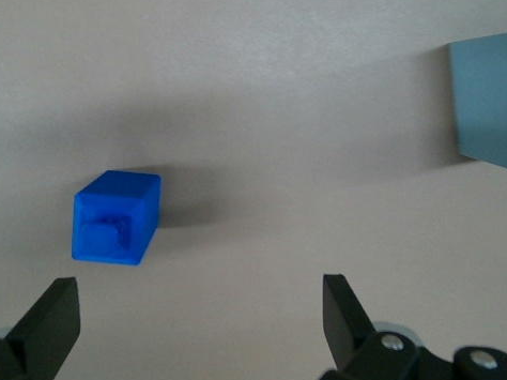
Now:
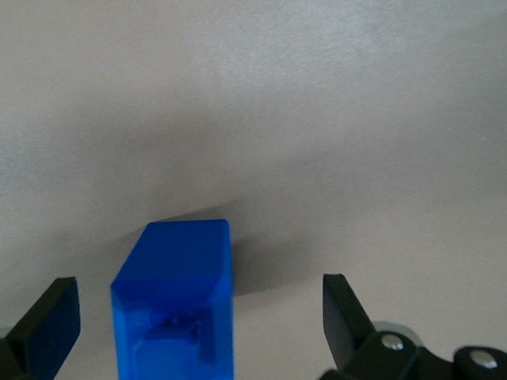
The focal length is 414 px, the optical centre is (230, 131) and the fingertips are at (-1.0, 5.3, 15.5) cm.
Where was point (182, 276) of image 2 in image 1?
[118, 197]
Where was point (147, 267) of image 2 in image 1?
[98, 191]
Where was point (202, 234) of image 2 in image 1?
[140, 181]
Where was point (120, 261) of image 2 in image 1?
[84, 185]
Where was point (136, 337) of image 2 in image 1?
[84, 222]
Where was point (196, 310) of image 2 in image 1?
[122, 216]
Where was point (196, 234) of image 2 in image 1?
[136, 180]
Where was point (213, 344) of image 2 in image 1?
[129, 237]
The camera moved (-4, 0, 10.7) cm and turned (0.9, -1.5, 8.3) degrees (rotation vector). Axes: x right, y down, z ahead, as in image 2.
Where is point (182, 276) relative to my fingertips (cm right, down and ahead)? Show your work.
Match in image 1: (118, 197)
Lens distortion: small
Corrected for the turn = (118, 197) rotated by (-0.9, 1.5, -8.3) degrees = (140, 218)
Shift in y = 218 - 276 = -58 px
Pixels from centre = 218 - 131 = 87 px
Depth = (focal length × move down - pixels from centre × move ahead) / shift = (414 × 0 - 87 × 10.7) / (-58) = (0 - 930.9) / (-58) = -930.9 / (-58) = 16.1 cm
Right of the camera = (x - centre x) × depth / focal length = (182 - 230) × 16.1 / 414 = -1.9 cm
Down from the camera = (y - centre y) × depth / focal length = (276 - 131) × 16.1 / 414 = 5.6 cm
From the fingertips = (right, down, depth) - fingertips = (-1.9, 5.6, 16.1) - (-1.0, 5.3, 15.5) = (-0.9, 0.3, 0.6) cm
Between the fingers? maybe
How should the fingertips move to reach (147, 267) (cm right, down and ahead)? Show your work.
Match in image 1: (98, 191)
Lens distortion: small
Corrected for the turn = (98, 191) rotated by (-0.9, 1.5, -8.3) degrees = (120, 215)
Shift in y = 215 - 267 = -52 px
Pixels from centre = 215 - 131 = 84 px
Depth = (focal length × move down - pixels from centre × move ahead) / shift = (414 × 0 - 84 × 10.7) / (-52) = (0 - 898.8) / (-52) = -898.8 / (-52) = 17.3 cm
Right of the camera = (x - centre x) × depth / focal length = (147 - 230) × 17.3 / 414 = -3.5 cm
Down from the camera = (y - centre y) × depth / focal length = (267 - 131) × 17.3 / 414 = 5.7 cm
From the fingertips = (right, down, depth) - fingertips = (-3.5, 5.7, 17.3) - (-1.0, 5.3, 15.5) = (-2.5, 0.4, 1.8) cm
Between the fingers? no
